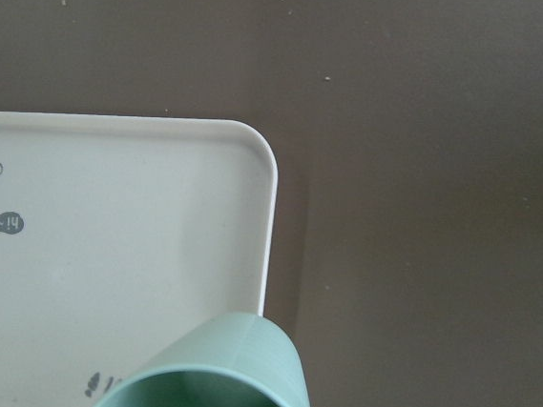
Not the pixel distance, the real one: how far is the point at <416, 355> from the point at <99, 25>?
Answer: 30.0cm.
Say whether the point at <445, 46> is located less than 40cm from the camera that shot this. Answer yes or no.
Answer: Yes.
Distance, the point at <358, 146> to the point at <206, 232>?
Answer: 10.5cm.
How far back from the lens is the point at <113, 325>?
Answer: 28.7cm.
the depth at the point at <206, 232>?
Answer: 27.3cm.
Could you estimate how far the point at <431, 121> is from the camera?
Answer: 24.1cm.
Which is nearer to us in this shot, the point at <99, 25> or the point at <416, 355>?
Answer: The point at <416, 355>.
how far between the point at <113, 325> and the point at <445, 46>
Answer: 26.3cm.
